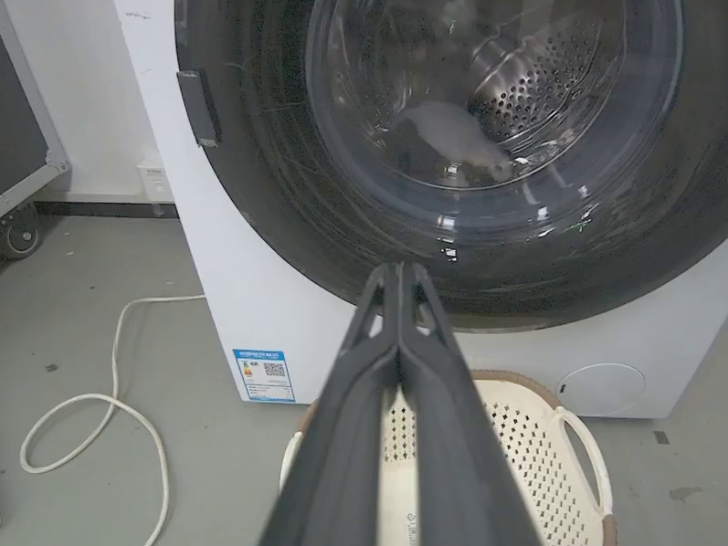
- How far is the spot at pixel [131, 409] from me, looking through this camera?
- 28.2 inches
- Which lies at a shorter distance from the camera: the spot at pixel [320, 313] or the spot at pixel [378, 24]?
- The spot at pixel [378, 24]
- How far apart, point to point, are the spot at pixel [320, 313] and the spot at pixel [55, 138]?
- 36.7 inches
